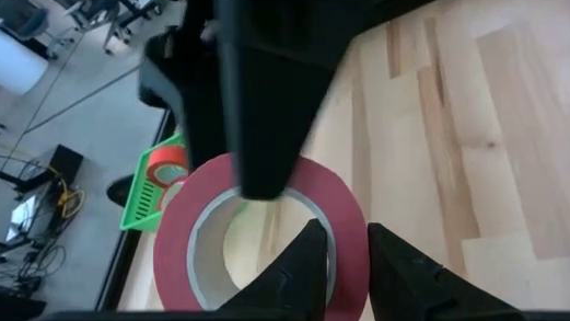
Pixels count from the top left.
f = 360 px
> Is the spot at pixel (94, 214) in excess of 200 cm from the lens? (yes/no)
yes
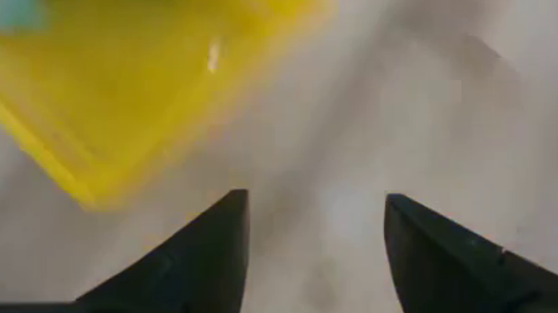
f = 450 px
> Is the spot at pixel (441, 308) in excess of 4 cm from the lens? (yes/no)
yes
